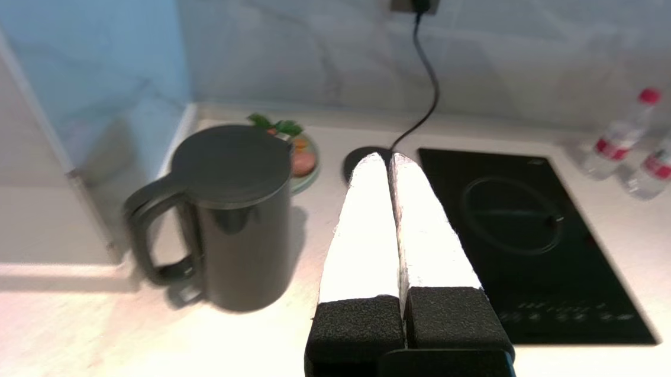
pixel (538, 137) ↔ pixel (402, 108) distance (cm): 33.1
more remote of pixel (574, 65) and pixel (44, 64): pixel (574, 65)
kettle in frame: True.
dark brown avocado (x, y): Not visible.
